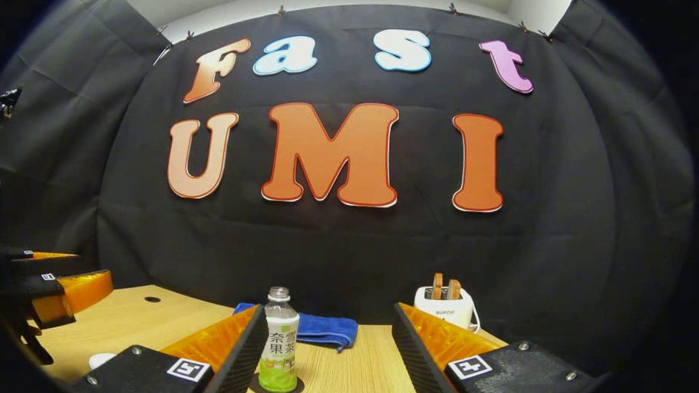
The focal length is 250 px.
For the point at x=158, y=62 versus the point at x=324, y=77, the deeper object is the point at x=158, y=62.
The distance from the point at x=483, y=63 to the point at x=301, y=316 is 102.2 cm.
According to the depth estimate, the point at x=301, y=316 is 53.9 cm from the camera.
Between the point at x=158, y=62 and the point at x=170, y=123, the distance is 66.0 cm.
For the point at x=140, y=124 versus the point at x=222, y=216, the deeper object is the point at x=140, y=124.
